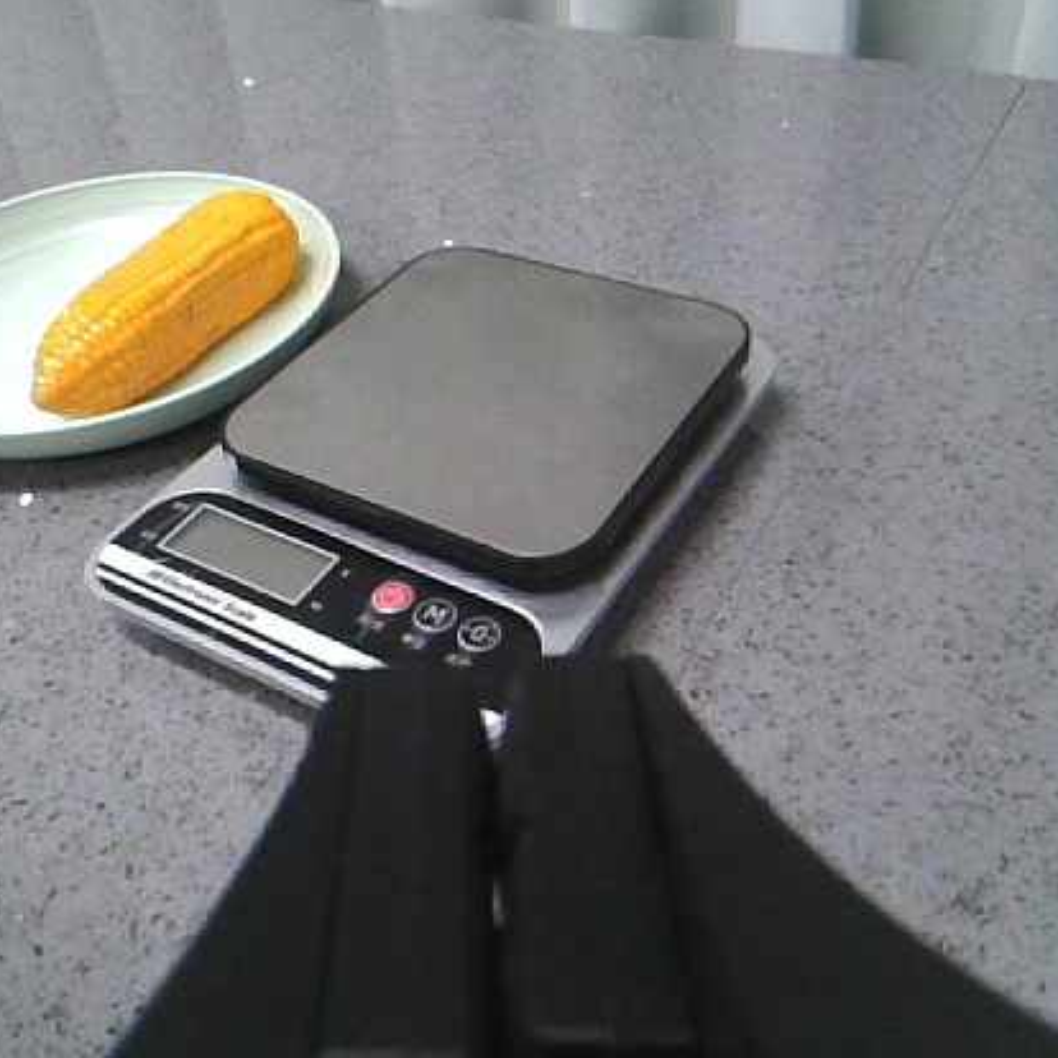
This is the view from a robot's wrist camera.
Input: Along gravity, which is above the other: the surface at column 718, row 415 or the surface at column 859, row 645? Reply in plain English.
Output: It's the surface at column 718, row 415.
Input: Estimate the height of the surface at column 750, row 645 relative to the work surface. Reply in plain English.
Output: It's 0.0 centimetres up.
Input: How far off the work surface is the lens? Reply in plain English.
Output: It's 26.9 centimetres up.
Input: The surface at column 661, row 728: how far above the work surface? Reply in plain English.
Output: Its height is 19.2 centimetres.
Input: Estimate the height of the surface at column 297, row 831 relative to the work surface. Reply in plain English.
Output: It's 19.8 centimetres up.
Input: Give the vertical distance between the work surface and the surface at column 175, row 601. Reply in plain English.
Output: Its height is 2.1 centimetres.
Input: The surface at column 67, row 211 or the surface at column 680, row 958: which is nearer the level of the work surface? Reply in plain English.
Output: The surface at column 67, row 211 is lower.
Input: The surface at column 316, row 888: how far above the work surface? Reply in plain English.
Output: It's 20.0 centimetres up.
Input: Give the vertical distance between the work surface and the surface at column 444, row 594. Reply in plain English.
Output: Its height is 2.2 centimetres.
